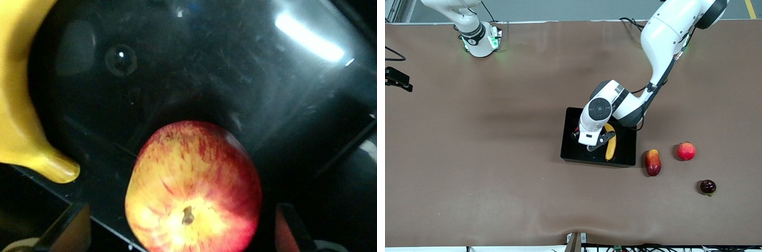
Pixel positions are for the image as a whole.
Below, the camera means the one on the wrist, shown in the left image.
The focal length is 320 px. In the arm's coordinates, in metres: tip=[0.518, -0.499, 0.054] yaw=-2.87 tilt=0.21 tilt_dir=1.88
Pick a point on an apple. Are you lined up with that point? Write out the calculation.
Apple: pixel (194, 192)
Going straight down, the gripper lands at: (182, 221)
Gap right in the picture ≈ 0.008 m
Gap up in the picture ≈ 0.027 m
Picture right, in the arm's axes = (cos(yaw), sin(yaw)) = (cos(-2.87), sin(-2.87)) = (-0.963, -0.268)
Picture up, in the arm's axes = (-sin(yaw), cos(yaw)) = (0.268, -0.963)
Move = gap right · picture right + gap up · picture up = 0.008 · (-0.963, -0.268) + 0.027 · (0.268, -0.963) = (0.000, -0.028) m
Target = tip + move = (0.518, -0.499) + (0.000, -0.028) = (0.518, -0.527) m
Length of the move = √(0.000² + (-0.028)²) = 0.028 m
Lined up (within 0.02 m)? 0.028 ≥ 0.02, so no
